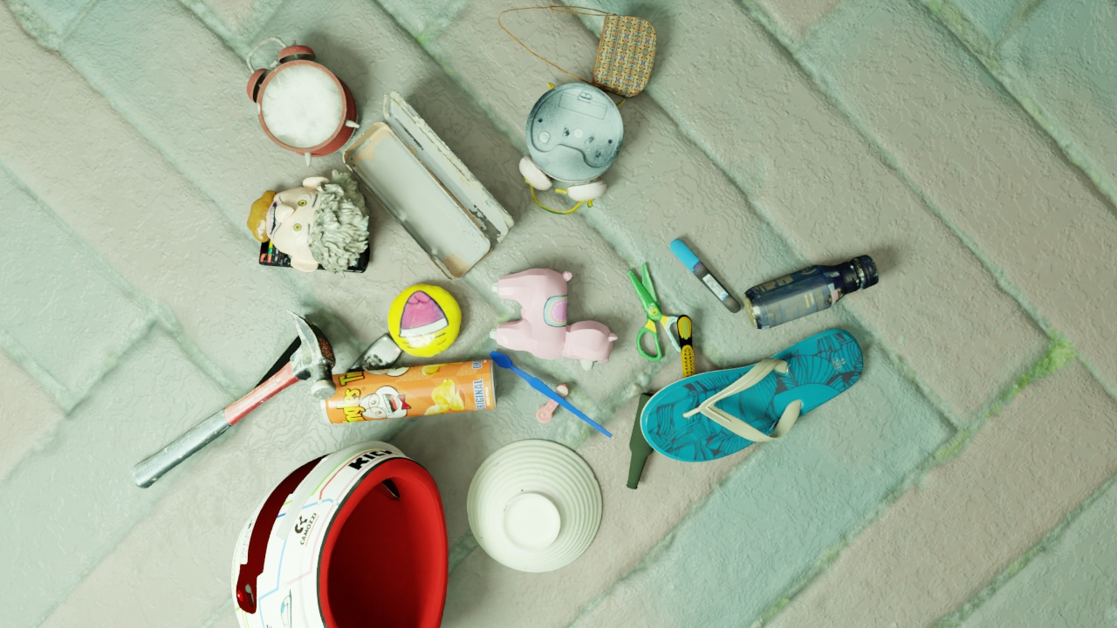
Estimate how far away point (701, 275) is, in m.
1.003
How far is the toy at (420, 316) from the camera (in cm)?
101.4
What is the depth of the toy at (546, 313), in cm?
99.6
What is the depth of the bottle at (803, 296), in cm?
98.6
